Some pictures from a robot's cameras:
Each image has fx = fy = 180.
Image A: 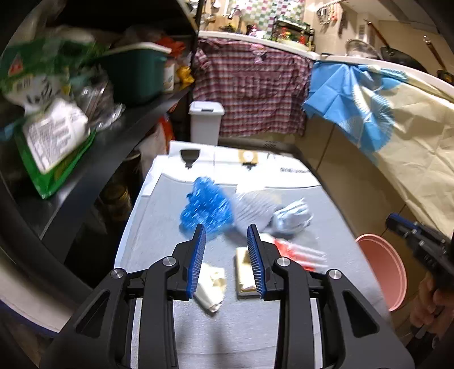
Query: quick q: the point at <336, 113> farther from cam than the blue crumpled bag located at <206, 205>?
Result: yes
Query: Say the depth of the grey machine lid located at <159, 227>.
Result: about 27.9 cm
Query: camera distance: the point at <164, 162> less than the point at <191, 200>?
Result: no
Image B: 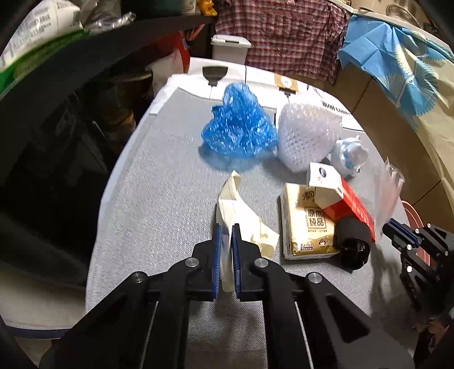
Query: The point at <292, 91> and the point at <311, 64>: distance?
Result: about 82.8 cm
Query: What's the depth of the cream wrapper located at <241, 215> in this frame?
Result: about 13.5 cm
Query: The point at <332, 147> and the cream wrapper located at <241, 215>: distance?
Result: about 13.6 cm
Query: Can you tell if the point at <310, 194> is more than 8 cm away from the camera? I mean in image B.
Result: yes
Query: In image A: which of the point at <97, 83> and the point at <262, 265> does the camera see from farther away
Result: the point at <97, 83>
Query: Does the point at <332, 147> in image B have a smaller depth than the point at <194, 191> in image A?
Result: yes
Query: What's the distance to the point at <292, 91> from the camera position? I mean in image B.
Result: about 33.4 cm
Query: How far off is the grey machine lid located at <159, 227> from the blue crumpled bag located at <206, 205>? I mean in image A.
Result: about 9.3 cm
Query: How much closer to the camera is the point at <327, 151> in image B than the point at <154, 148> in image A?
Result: 35.9 cm
